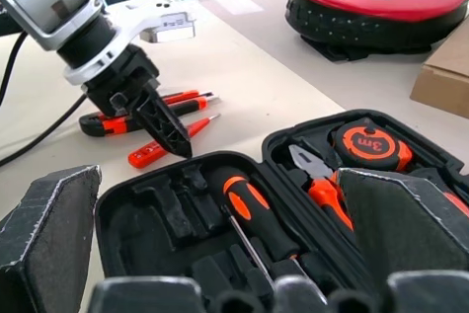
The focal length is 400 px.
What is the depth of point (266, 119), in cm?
42.4
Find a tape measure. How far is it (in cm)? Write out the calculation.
Position in the image: (363, 144)
Opposite edges: (334, 139), (409, 148)
Apparent span = sqrt((409 - 334)^2 + (148 - 139)^2) = 76 px
Actual span ≈ 6.2 cm
Depth = focal length * actual span / apparent span = 400 * 6.2 / 76 = 32.6 cm
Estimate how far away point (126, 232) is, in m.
0.297
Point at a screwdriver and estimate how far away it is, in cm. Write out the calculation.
Position in the image: (245, 200)
Opposite edges: (242, 223), (266, 202)
Apparent span = sqrt((266 - 242)^2 + (223 - 202)^2) = 32 px
Actual span ≈ 2.5 cm
Depth = focal length * actual span / apparent span = 400 * 2.5 / 32 = 31.2 cm
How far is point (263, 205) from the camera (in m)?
0.293
